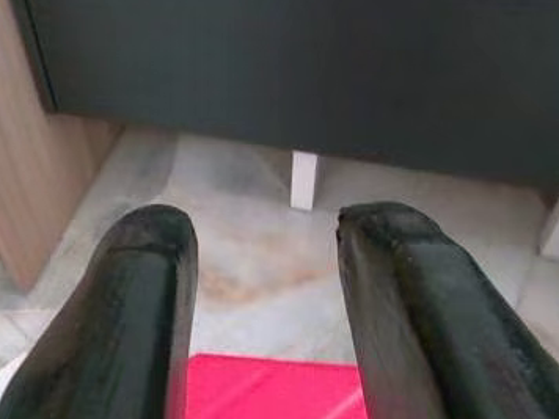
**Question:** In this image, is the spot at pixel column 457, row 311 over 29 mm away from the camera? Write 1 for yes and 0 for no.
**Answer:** 1

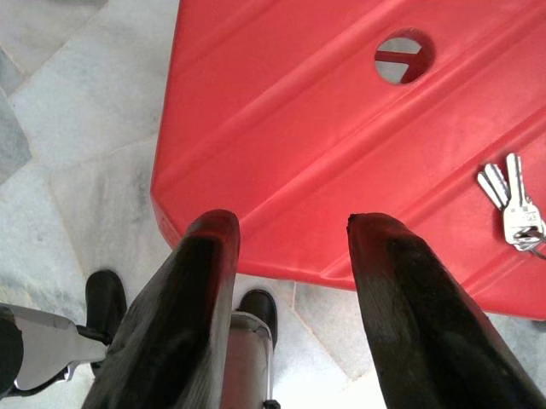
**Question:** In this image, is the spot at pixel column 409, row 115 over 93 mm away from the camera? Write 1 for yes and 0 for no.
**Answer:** 1

